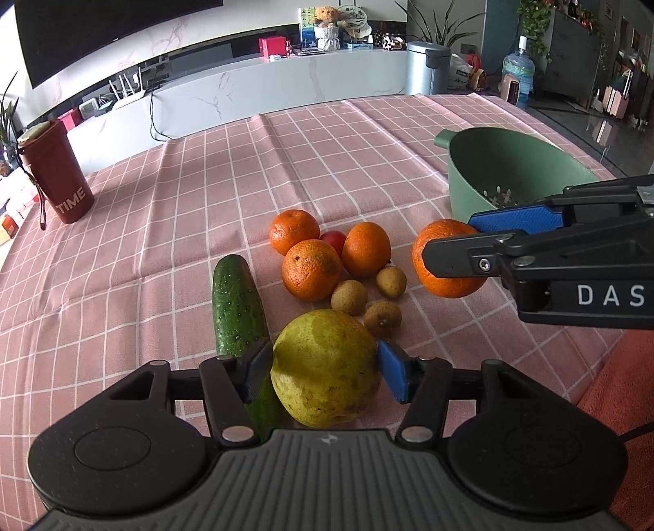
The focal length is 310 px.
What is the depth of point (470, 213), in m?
0.21
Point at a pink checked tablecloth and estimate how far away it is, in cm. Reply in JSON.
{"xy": [204, 205], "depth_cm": 33.5}
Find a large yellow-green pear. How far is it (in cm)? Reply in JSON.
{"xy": [324, 373], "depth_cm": 12.8}
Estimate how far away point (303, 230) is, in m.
0.25
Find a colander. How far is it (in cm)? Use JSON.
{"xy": [510, 174], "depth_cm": 30.5}
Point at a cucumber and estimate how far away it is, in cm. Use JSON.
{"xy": [237, 305], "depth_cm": 20.3}
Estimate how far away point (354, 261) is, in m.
0.23
